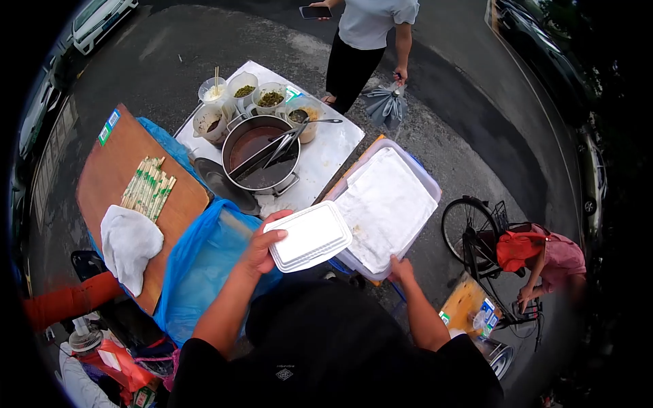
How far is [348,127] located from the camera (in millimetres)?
962

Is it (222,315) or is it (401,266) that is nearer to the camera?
(222,315)

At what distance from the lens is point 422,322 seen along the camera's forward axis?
47.9cm

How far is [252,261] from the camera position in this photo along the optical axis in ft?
1.312

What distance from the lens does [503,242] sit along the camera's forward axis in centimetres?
102.1

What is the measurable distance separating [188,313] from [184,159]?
502mm

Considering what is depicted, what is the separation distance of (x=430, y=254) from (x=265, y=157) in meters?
1.588

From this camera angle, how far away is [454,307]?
86.6 cm

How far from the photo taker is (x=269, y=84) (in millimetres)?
730

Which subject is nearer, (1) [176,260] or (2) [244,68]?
(1) [176,260]

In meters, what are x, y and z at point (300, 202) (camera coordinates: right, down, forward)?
(-0.126, -0.029, 0.874)

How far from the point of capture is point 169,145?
21.34 inches

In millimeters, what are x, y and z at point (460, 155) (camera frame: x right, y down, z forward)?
(1364, -566, 1842)

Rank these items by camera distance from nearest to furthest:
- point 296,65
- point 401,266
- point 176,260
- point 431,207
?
point 176,260 < point 401,266 < point 431,207 < point 296,65

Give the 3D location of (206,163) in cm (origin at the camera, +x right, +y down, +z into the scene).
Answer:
(-46.8, -17.4, 68.5)

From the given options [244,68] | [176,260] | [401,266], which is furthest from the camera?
[244,68]

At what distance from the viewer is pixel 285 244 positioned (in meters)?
0.421

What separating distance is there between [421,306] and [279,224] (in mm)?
452

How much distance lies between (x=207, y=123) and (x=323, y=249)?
77.1cm

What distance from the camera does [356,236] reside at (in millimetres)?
763

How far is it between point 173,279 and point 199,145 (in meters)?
0.655

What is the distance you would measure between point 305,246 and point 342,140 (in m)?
0.669

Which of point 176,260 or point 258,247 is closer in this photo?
point 258,247
